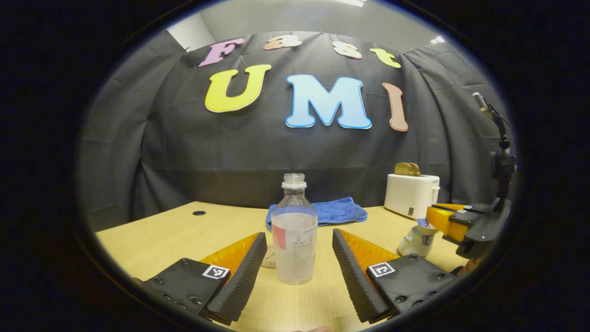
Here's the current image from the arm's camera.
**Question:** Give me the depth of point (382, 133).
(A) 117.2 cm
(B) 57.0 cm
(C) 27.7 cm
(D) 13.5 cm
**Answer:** (B)

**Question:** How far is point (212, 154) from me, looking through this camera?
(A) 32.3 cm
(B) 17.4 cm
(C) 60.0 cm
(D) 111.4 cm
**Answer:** (C)

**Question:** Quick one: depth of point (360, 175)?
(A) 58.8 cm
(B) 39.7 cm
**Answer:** (A)

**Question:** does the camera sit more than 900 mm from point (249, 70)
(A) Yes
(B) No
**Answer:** (B)

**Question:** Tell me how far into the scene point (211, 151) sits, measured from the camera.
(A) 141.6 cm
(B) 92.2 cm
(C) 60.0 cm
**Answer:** (C)

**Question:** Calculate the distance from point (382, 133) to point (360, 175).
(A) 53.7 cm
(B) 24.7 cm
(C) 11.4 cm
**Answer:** (B)

